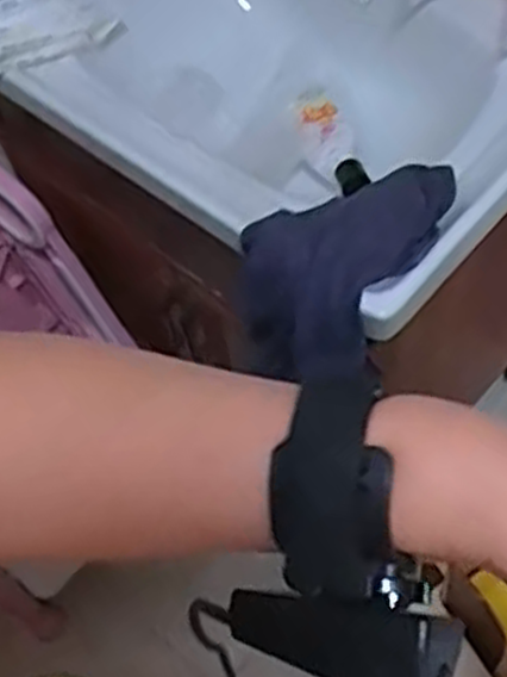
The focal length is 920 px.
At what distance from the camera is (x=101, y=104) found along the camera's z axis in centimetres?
93.8

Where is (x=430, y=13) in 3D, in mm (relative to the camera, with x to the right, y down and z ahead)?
(182, -331, 956)

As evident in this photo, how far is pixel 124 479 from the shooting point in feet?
0.906

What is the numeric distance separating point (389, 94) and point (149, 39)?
0.256 metres

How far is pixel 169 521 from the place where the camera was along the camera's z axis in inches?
11.07

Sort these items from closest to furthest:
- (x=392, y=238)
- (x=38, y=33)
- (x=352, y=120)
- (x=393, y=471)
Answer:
(x=393, y=471) < (x=392, y=238) < (x=38, y=33) < (x=352, y=120)

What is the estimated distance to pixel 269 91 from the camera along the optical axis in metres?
0.986

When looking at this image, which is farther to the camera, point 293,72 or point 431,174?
point 293,72

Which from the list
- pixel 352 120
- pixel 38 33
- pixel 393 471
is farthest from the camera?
pixel 352 120

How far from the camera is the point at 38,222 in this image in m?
1.078

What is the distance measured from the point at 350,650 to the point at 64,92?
77.1 cm

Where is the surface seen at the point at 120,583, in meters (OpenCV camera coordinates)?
(-0.187, 0.347, 1.297)

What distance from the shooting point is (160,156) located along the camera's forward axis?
35.27 inches

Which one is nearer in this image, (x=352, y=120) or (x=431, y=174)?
(x=431, y=174)

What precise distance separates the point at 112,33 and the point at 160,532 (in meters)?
0.769

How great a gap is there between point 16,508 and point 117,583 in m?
1.062

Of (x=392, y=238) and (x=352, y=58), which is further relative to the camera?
(x=352, y=58)

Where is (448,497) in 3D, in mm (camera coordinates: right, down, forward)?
(54, 44, 250)

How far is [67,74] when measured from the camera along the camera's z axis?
0.932m

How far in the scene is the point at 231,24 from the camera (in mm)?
975

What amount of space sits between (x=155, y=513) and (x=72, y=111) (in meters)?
0.732

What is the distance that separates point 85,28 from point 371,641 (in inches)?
31.33

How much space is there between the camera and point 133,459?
0.898 feet
